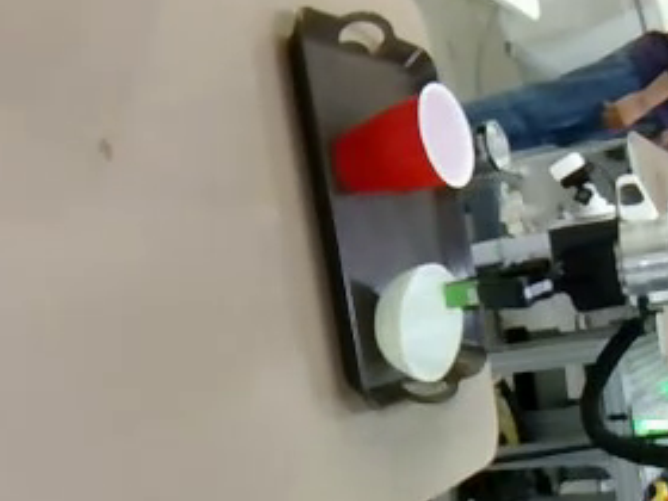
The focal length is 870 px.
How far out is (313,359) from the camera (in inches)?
29.78

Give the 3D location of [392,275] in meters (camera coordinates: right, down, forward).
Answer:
(0.061, 0.025, 0.895)

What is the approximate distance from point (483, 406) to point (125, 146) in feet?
1.952

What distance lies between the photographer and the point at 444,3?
3.270 metres

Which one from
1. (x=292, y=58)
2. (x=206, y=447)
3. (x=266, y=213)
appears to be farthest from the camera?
(x=292, y=58)

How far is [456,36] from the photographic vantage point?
329.1 cm

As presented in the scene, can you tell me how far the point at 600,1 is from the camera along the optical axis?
3.415 meters

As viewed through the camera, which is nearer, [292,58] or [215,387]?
[215,387]

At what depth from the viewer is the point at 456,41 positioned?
3281mm

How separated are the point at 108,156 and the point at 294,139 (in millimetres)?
233

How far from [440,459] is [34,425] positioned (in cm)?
52.7

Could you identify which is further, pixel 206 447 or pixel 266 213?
pixel 266 213

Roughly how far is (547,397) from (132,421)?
2.551 m

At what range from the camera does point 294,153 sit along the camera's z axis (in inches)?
31.09

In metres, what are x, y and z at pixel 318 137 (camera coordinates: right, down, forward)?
(-0.014, -0.106, 0.799)

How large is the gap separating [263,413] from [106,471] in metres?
0.174

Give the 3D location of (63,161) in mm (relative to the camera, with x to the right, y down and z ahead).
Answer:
(-180, -63, 562)

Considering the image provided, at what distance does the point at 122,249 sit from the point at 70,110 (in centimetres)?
10.4

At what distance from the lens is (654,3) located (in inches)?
124.66

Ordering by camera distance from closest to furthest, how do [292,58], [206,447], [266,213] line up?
[206,447] → [266,213] → [292,58]

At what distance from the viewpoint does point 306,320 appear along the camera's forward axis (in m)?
0.757

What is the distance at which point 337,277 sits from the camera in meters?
0.781
